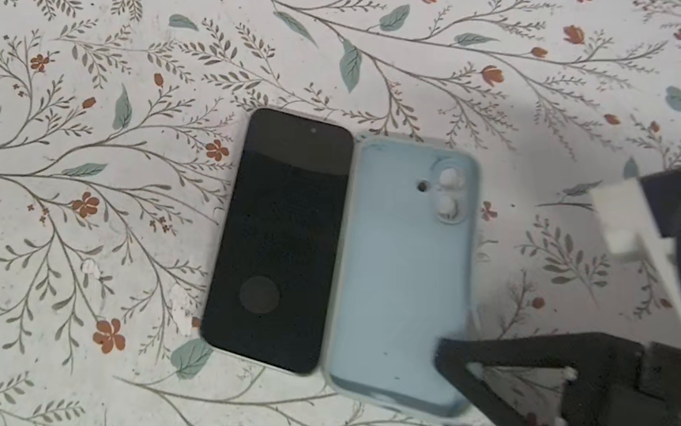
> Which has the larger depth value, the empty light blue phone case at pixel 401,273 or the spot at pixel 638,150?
The spot at pixel 638,150.
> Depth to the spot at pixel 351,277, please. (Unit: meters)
0.330 m.
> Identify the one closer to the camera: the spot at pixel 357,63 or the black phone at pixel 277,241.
The black phone at pixel 277,241.
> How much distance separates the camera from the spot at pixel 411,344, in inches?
12.9 in.
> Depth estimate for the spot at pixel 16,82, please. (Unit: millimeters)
310 mm.
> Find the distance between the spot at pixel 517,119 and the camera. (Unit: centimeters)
39.1 cm.
